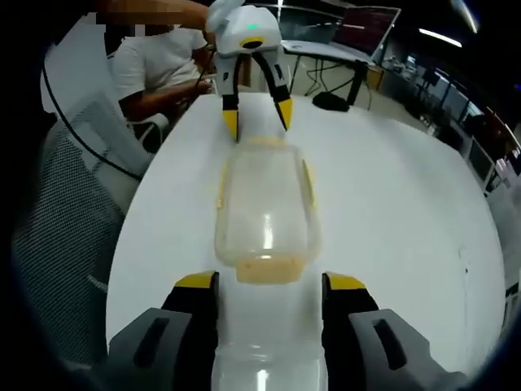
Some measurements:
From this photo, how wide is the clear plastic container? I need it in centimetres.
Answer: approx. 11.2 centimeters
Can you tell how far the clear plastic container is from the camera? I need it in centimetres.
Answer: approx. 18.4 centimeters
